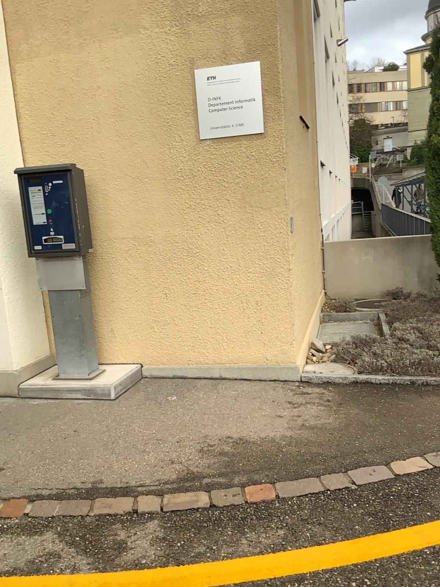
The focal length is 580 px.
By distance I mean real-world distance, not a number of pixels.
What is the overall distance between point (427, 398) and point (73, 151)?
335 cm

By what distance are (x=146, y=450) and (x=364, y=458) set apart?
1299mm

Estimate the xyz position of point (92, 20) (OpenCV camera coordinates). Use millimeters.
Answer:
(-987, -2114, 4518)

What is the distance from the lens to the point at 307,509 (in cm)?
284

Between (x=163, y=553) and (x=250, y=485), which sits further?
(x=250, y=485)

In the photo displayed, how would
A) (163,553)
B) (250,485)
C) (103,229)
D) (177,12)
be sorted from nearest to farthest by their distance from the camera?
(163,553)
(250,485)
(177,12)
(103,229)

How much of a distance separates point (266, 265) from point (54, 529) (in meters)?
2.51

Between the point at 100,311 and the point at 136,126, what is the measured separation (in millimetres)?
1541

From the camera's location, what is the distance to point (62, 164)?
4.72 metres

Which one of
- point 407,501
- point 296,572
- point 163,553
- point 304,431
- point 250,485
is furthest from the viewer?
point 304,431

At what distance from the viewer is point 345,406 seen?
408cm

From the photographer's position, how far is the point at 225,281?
4.63 m

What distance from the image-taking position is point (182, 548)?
2549mm

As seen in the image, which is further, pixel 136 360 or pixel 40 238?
pixel 136 360

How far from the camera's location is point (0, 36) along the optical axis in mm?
4561

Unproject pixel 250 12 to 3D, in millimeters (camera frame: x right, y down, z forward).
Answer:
(222, -2056, 4252)

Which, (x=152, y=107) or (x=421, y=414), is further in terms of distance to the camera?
(x=152, y=107)

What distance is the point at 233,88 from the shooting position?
4.35 meters

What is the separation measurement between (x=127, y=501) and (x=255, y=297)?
2.08m

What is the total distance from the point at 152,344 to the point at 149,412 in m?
0.81

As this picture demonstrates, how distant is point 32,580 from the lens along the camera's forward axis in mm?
2263

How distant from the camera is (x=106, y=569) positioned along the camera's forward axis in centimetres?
242

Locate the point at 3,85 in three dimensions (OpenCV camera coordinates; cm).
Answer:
(-169, -162, 455)
